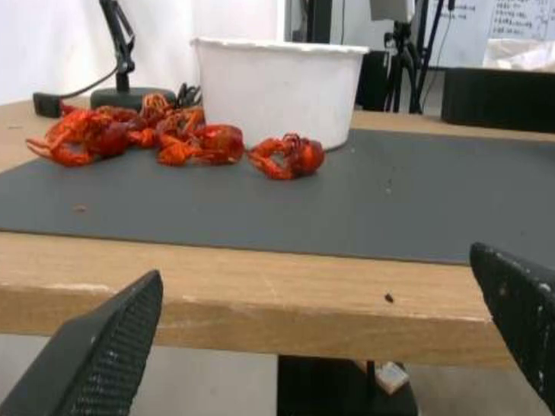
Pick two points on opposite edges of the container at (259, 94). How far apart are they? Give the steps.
Real size: about 17.8 cm
Edge pixels: (203, 91), (354, 99)
Size in pixels = sqrt((354 - 203)^2 + (99 - 91)^2) = 151 px
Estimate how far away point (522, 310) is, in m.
0.093
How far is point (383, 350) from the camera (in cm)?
18.5
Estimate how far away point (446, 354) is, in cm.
18.4
